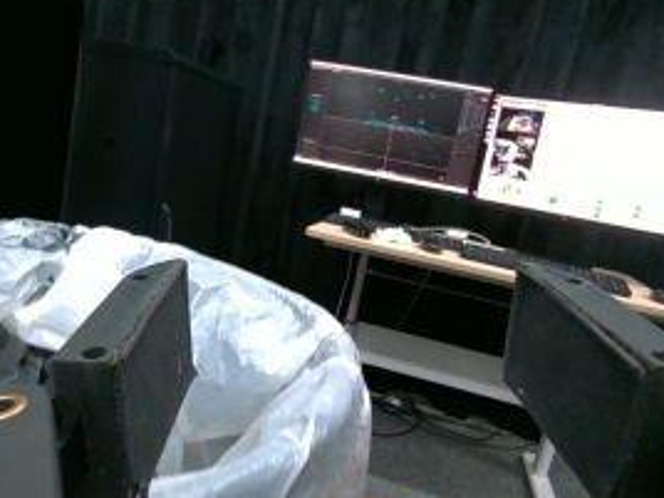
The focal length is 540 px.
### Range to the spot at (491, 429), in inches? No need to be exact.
Approximately 81 inches.

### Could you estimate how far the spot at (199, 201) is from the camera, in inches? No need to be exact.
Roughly 74 inches.

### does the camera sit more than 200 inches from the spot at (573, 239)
No.

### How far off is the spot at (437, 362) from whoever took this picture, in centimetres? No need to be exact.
I'd say 185 centimetres.

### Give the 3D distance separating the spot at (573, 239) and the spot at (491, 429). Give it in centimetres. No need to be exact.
Looks like 77 centimetres.

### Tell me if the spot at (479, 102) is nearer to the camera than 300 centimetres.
Yes.

